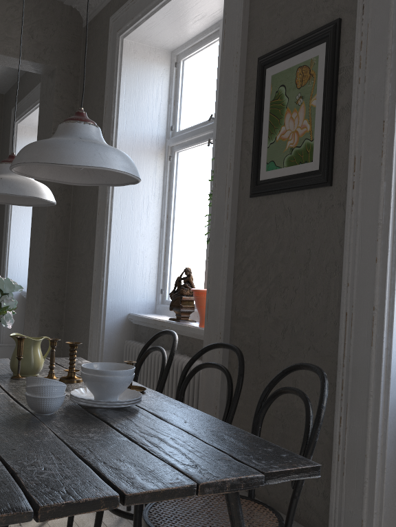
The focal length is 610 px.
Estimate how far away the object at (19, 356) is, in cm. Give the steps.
Edges: (18, 334), (18, 379)
Real size ~ 18.2 cm
Size in pixels = 379 - 334 = 45 px
Depth = focal length * real size / size in pixels = 610 * 18.2 / 45 = 246.7 cm
